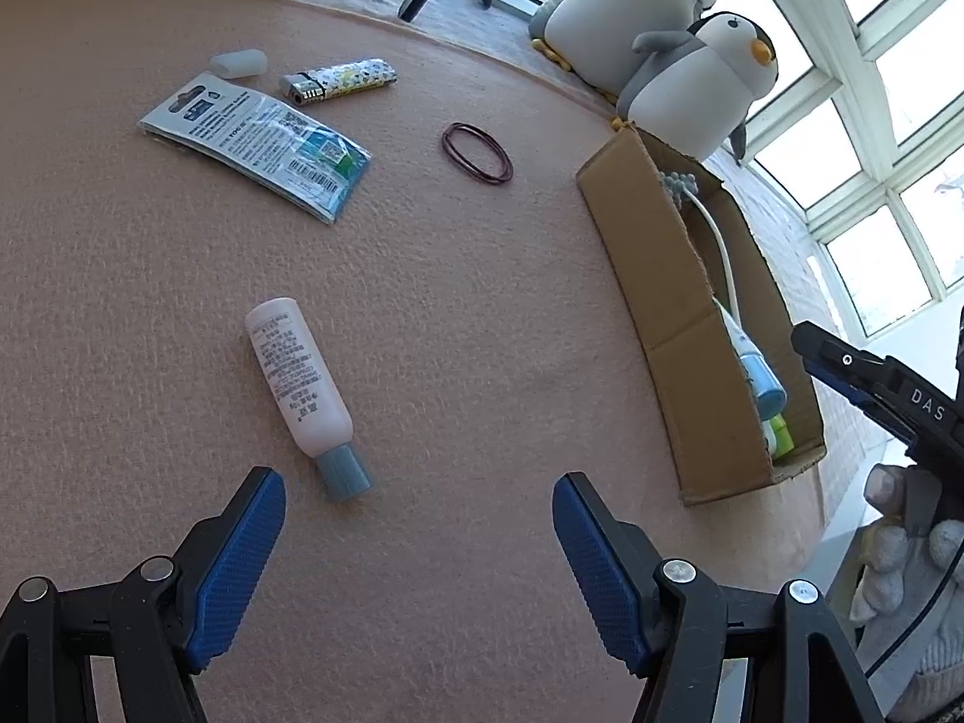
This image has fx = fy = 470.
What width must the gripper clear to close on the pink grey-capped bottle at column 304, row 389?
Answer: 2.1 centimeters
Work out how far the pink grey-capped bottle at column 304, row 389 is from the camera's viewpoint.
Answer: 14.9 centimeters
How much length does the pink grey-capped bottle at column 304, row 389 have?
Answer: 7.2 centimeters
